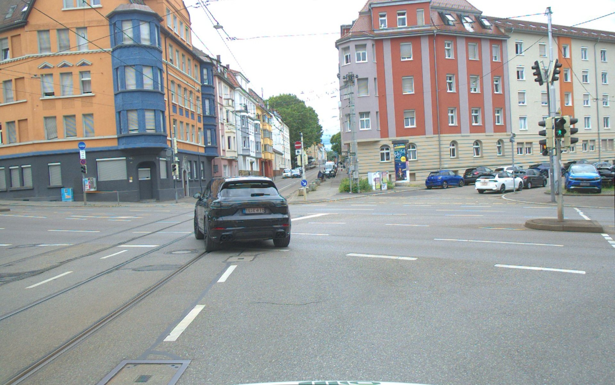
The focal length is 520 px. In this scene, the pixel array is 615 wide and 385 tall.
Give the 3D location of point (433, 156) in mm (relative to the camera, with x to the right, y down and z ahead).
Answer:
(12490, -3246, 53589)

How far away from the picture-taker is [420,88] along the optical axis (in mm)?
53426

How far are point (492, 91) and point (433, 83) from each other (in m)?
7.88

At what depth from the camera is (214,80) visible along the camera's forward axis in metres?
65.9

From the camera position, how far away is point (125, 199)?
41.9 meters

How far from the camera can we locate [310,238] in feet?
44.6

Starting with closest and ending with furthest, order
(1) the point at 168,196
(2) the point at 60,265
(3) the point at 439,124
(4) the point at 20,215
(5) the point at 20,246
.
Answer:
(2) the point at 60,265
(5) the point at 20,246
(4) the point at 20,215
(1) the point at 168,196
(3) the point at 439,124

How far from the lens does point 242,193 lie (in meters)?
11.1

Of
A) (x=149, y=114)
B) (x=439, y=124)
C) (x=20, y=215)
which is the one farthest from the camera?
(x=439, y=124)

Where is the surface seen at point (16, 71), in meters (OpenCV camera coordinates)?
(-24.59, -9.29, 42.97)

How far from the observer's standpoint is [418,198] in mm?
31603

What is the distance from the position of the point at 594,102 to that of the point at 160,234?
210ft

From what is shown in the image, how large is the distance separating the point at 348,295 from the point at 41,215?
23805mm

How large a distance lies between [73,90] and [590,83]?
58.9 m

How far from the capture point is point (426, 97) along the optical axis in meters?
53.4

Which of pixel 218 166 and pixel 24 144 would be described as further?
pixel 218 166

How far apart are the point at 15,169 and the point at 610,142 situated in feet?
223

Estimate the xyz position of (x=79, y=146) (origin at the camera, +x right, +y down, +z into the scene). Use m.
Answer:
(-17.02, -2.99, 37.80)

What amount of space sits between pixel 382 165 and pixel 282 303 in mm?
47853

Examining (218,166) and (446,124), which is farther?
(218,166)

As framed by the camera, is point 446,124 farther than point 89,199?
Yes

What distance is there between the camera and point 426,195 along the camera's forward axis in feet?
114

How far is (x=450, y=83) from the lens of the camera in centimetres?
5518
